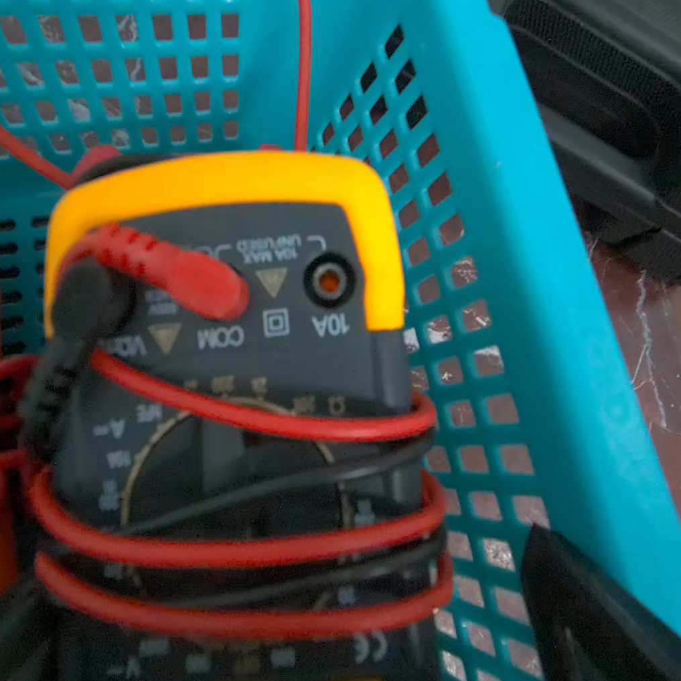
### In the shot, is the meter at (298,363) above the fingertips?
yes

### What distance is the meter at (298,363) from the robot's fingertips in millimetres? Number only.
44

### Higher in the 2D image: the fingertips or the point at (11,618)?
the fingertips

